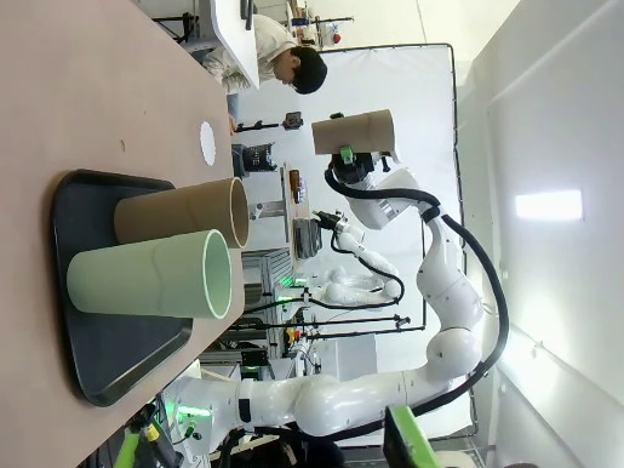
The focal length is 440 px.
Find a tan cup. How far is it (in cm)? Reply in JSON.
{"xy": [179, 211], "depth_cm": 50.1}
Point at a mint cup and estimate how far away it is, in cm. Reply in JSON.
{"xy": [143, 281], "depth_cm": 39.4}
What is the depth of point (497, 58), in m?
3.224
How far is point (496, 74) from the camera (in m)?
3.311
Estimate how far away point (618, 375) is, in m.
1.930
